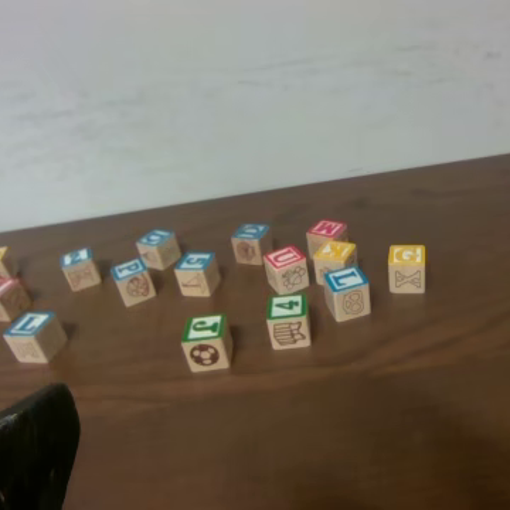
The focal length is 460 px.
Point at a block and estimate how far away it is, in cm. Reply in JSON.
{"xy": [207, 344], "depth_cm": 33.2}
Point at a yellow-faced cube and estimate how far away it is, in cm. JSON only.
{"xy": [408, 254], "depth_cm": 39.1}
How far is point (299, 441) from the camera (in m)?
0.284
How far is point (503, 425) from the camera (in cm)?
27.4
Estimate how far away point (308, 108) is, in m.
0.577
